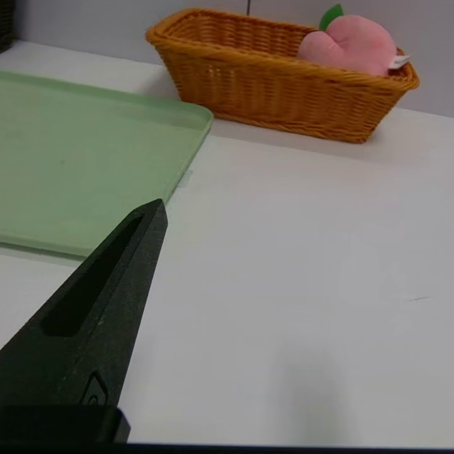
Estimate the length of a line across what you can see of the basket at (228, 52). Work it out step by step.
Real span ~ 25.3 cm
Opposite edges: (159, 53), (400, 98)
Apparent span = sqrt((400 - 159)**2 + (98 - 53)**2) = 245 px
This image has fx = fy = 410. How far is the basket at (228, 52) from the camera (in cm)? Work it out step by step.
Depth = focal length * real span / apparent span = 410 * 25.3 / 245 = 42.3 cm
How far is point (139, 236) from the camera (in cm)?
9.9
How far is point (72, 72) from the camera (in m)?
0.516
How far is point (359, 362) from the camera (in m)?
0.235
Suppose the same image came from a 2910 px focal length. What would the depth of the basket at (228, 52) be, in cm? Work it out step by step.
Depth = focal length * real span / apparent span = 2910 * 25.3 / 245 = 300.5 cm
